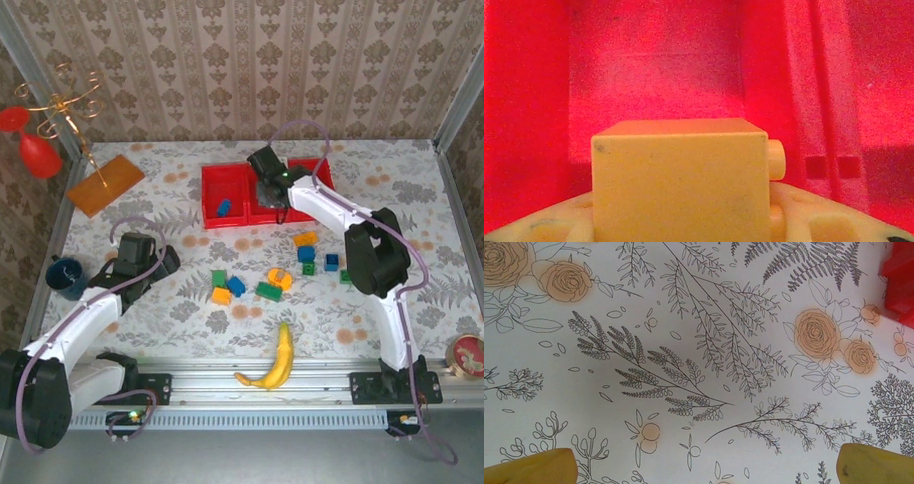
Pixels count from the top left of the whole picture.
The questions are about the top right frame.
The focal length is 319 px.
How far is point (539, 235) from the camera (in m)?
0.065
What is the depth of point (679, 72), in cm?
18.0
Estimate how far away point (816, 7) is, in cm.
10.7
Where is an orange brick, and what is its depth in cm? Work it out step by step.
Location: (678, 201)
Opposite edges: (592, 200), (769, 196)
Size in the image = sqrt((769 - 592)^2 + (200 - 196)^2) = 177 px
True size ≈ 3.6 cm
Depth = focal length * true size / size in the image = 319 * 3.6 / 177 = 6.5 cm
